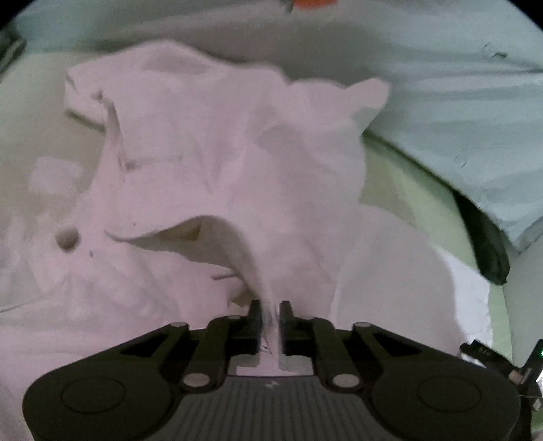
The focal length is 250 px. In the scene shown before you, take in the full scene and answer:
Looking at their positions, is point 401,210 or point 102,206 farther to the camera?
point 401,210

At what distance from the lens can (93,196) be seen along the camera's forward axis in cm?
16.7

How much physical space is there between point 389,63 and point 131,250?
0.39 m

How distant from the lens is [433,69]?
0.806 feet

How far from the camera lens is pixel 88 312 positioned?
134 millimetres

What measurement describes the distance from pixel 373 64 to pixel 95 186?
0.38 meters

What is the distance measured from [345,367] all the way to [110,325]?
149mm

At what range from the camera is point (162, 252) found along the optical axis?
6.96 inches

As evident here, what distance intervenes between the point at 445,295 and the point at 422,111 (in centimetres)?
29.9

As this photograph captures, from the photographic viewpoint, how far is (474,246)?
0.45m

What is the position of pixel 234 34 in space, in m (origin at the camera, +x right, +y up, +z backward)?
(-0.054, 0.294, -0.251)

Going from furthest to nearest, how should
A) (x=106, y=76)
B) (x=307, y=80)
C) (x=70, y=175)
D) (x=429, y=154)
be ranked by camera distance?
(x=429, y=154)
(x=307, y=80)
(x=106, y=76)
(x=70, y=175)

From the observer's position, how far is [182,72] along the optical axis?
257 millimetres

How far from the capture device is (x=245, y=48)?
0.27 m

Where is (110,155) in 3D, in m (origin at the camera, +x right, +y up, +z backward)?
(-0.150, 0.085, -0.185)

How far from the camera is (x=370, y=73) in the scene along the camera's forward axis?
0.947 feet

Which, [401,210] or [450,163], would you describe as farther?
[450,163]

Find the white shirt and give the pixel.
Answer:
[221,163]
